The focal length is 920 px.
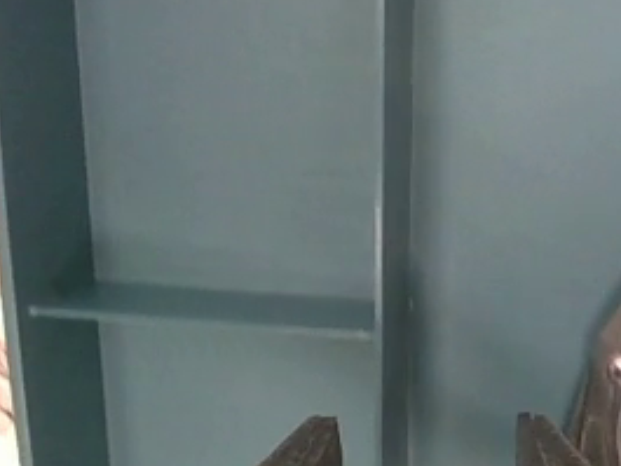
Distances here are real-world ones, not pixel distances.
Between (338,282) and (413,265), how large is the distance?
18 mm

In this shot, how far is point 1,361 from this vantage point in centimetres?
23.5

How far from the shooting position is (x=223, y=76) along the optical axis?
20.4 centimetres

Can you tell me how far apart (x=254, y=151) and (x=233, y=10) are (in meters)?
0.029

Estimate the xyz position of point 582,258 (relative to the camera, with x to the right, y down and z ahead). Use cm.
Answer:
(5.7, 0.5, 18.7)

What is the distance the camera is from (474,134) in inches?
7.47

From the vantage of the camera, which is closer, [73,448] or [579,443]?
[579,443]

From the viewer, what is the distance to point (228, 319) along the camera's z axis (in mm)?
199

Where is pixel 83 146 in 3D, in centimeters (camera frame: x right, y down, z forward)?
(-4.9, -1.9, 21.7)

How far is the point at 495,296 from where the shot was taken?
0.636 feet

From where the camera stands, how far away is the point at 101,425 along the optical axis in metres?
0.226

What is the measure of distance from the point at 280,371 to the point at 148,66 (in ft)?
0.237

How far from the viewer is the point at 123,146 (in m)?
0.214

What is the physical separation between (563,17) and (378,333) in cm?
7.2

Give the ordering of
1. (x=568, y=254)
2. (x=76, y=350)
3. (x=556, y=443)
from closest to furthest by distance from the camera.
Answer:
(x=556, y=443) → (x=568, y=254) → (x=76, y=350)

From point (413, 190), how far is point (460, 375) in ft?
0.137

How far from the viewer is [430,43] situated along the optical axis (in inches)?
7.47

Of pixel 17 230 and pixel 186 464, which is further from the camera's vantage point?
pixel 186 464

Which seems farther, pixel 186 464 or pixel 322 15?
pixel 186 464

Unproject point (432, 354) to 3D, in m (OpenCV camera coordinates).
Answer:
(0.027, 0.027, 0.200)

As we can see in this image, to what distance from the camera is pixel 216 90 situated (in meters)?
0.205

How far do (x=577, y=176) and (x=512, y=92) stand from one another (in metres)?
0.022

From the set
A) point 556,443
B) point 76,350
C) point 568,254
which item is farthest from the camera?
point 76,350
